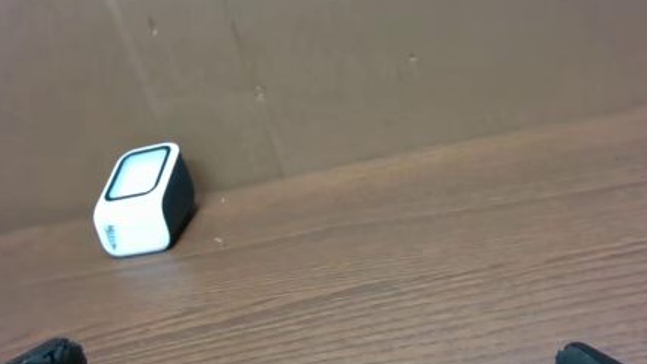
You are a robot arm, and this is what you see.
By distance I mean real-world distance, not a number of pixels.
Euclidean point (462, 355)–point (346, 336) = 8.5 centimeters
front-most of point (346, 336), point (561, 39) = point (346, 336)
depth offset point (193, 11) relative to point (462, 355) = 26.3 centimeters
d(point (504, 176), point (193, 11)) = 40.0 centimeters
